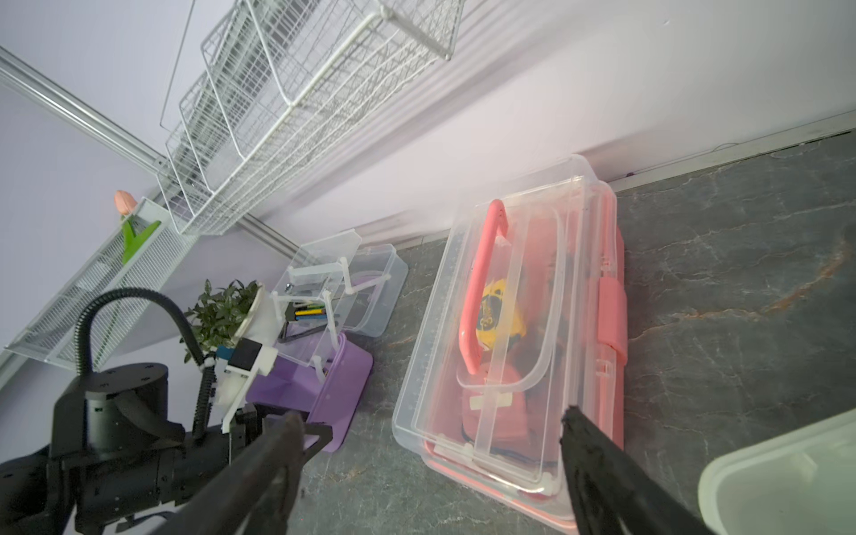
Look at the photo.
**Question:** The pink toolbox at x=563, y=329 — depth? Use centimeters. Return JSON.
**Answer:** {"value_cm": 21.0}

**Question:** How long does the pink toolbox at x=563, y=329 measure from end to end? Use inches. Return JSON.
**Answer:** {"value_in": 10.1}

